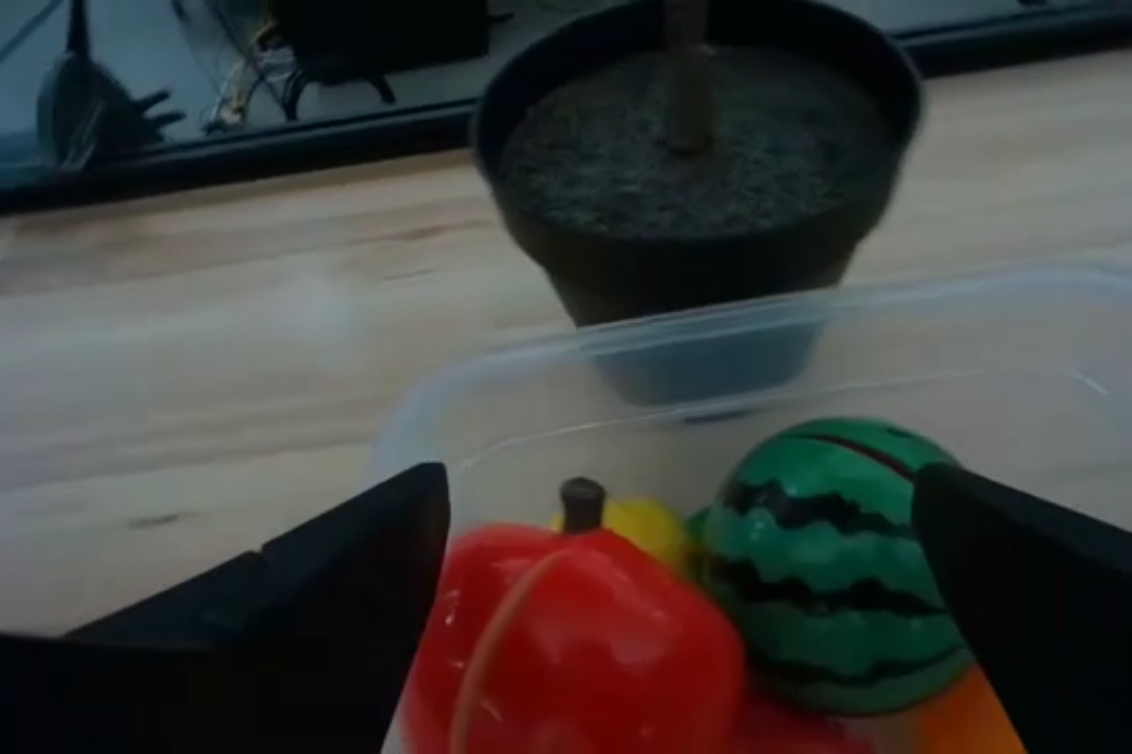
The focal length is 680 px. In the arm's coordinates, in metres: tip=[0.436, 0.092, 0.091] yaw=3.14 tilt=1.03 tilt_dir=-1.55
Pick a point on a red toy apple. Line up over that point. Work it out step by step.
Red toy apple: pixel (579, 660)
Where the gripper would land: (679, 677)
Error right in the picture ≈ -0.017 m
Error up in the picture ≈ -0.024 m (measured parallel to the ground, though from here the point appears above the landing spot)
Picture right, in the arm's axes = (cos(yaw), sin(yaw)) = (cos(3.14), sin(3.14)) = (-1.000, 0.002)
Picture up, in the arm's axes = (-sin(yaw), cos(yaw)) = (-0.002, -1.000)
Move = error right · picture right + error up · picture up = -0.017 · (-1.000, 0.002) + (-0.024) · (-0.002, -1.000) = (0.017, 0.024) m
New position = tip + move = (0.436, 0.092) + (0.017, 0.024) = (0.453, 0.116) m
Distance to move = √(0.017² + 0.024²) = 0.029 m
Already lined up (within 0.02 m)? 0.029 ≥ 0.02, so no
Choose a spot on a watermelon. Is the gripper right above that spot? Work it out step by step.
Watermelon: pixel (816, 577)
Where the gripper would land: (679, 677)
Error right in the picture ≈ 0.023 m
Error up in the picture ≈ -0.005 m (measured parallel to the ground, though from here the point appears above the landing spot)
Picture right, in the arm's axes = (cos(yaw), sin(yaw)) = (cos(3.14), sin(3.14)) = (-1.000, 0.002)
Picture up, in the arm's axes = (-sin(yaw), cos(yaw)) = (-0.002, -1.000)
Move = error right · picture right + error up · picture up = 0.023 · (-1.000, 0.002) + (-0.005) · (-0.002, -1.000) = (-0.023, 0.005) m
New position = tip + move = (0.436, 0.092) + (-0.023, 0.005) = (0.413, 0.097) m
Distance to move = √((-0.023)² + 0.005²) = 0.024 m
Lined up (within 0.02 m)? 0.024 ≥ 0.02, so no
